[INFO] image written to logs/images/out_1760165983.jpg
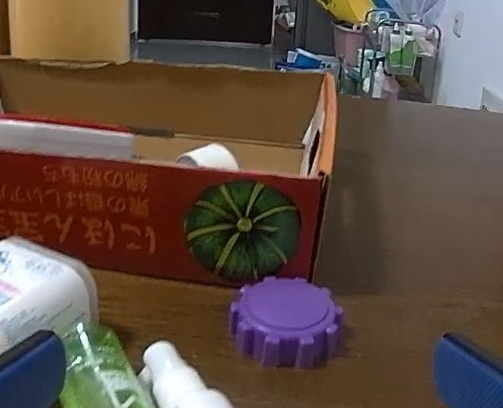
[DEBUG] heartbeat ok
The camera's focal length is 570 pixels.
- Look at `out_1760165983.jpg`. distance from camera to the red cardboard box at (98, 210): 29 cm
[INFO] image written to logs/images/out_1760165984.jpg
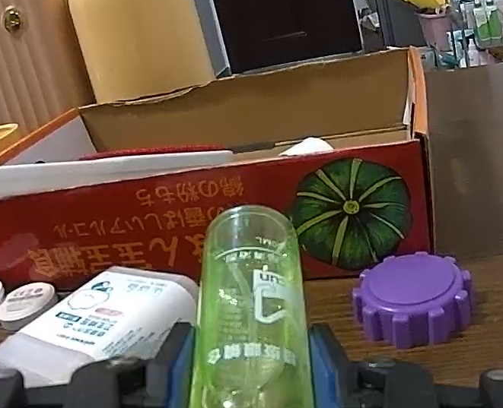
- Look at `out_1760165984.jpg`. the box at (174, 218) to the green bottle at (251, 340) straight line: 18 cm
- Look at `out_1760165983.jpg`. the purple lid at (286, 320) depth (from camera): 26 cm
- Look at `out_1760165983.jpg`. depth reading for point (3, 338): 20 cm
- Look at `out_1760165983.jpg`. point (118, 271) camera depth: 31 cm
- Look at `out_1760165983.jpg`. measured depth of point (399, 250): 35 cm
